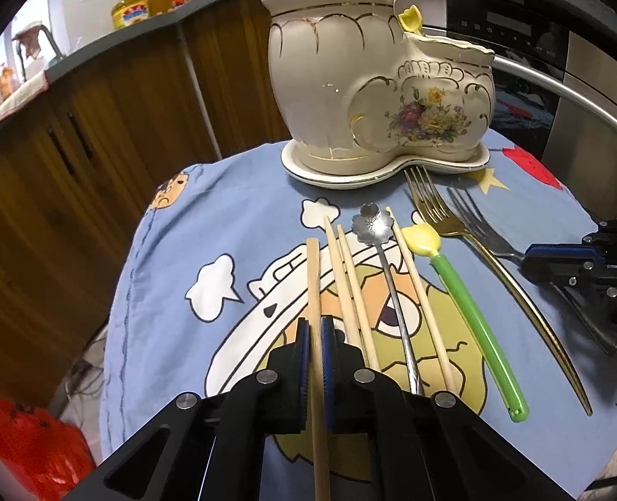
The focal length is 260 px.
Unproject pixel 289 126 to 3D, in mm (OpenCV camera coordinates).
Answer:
(-14, -88, 170)

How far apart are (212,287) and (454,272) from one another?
143mm

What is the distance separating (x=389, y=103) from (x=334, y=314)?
0.410 feet

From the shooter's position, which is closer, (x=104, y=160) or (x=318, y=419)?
(x=318, y=419)

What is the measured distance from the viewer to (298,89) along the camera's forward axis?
130 millimetres

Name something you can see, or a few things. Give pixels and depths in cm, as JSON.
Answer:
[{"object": "blue cartoon cloth", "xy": [240, 193], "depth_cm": 20.2}, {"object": "ceramic holder", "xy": [359, 88], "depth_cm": 12.0}, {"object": "flower-headed spoon", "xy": [371, 228], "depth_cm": 16.4}, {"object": "gold fork", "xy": [439, 219], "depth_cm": 16.5}]

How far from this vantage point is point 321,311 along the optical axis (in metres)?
0.13

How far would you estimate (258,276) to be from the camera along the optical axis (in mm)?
152

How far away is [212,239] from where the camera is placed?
0.572ft

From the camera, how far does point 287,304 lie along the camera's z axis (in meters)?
0.14

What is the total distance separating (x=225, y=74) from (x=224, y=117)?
14.8 centimetres

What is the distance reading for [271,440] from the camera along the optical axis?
92 millimetres

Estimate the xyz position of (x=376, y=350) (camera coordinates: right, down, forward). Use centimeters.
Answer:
(3.2, 4.8, 11.6)

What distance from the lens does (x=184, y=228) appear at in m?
0.18

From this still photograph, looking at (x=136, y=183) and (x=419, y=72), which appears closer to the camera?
(x=419, y=72)

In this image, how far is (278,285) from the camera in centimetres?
14.7

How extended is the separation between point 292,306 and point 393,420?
8.9 centimetres

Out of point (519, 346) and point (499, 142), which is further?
point (499, 142)
